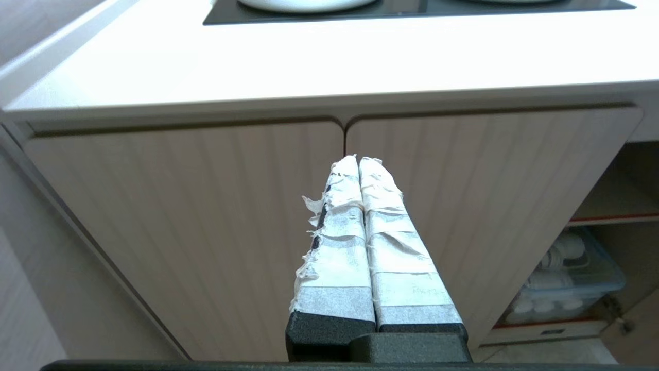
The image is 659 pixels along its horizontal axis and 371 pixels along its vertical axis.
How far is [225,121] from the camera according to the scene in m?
0.427

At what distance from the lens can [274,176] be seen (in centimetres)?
48.3

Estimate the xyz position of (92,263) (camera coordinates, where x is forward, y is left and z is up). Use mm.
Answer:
(648, 459, -139)

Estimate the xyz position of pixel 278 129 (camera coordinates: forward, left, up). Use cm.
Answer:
(42.8, 6.6, 7.8)

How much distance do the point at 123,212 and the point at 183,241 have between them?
0.102 m

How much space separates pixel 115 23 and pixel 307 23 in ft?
1.129

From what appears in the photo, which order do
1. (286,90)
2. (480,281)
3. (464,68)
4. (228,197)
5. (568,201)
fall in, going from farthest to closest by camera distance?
(480,281)
(568,201)
(228,197)
(464,68)
(286,90)

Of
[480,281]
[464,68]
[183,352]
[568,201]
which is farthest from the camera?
[183,352]

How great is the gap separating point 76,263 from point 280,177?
0.436m

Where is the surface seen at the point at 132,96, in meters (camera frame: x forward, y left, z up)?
(0.407, 0.240, 0.115)

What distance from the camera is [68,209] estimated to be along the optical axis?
54.9 cm

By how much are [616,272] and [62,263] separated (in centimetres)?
130.1

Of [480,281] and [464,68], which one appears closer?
[464,68]

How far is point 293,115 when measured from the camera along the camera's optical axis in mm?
430

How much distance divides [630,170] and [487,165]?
0.719 meters

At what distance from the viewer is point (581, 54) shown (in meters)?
0.487

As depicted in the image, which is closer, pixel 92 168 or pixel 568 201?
pixel 92 168

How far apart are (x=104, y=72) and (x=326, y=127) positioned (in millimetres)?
312

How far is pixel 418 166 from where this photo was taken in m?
0.488

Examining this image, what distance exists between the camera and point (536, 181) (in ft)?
1.747

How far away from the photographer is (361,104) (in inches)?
16.86

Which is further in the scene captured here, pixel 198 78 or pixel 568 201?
pixel 568 201

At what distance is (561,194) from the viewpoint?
1.827 feet
